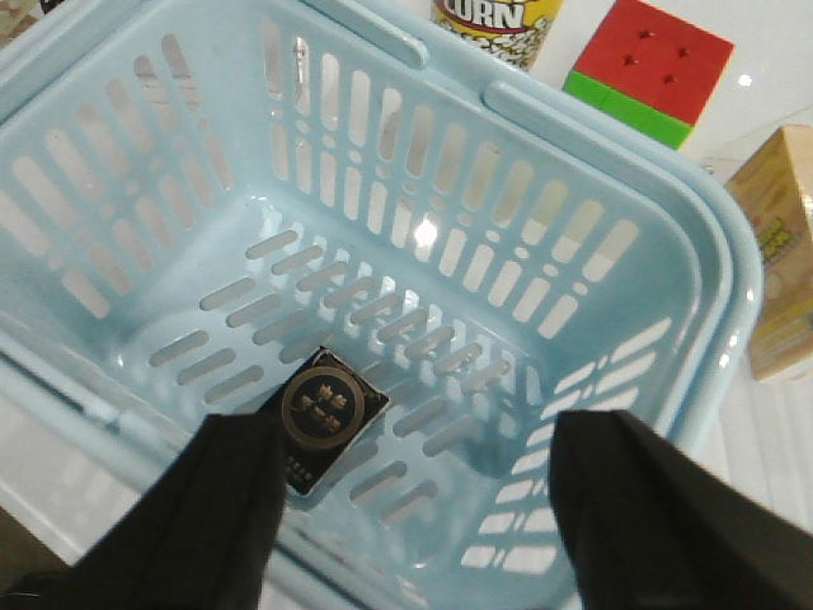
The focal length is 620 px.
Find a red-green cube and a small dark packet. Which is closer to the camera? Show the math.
Red-green cube: at (648, 65), depth ≈ 42.1 cm
Small dark packet: at (324, 412), depth ≈ 36.7 cm
Depths: 36.7 < 42.1
Closer: small dark packet
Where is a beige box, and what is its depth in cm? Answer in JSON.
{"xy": [781, 243], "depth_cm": 40.5}
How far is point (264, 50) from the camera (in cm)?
34.1
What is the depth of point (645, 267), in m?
0.30
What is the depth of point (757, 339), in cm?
42.5
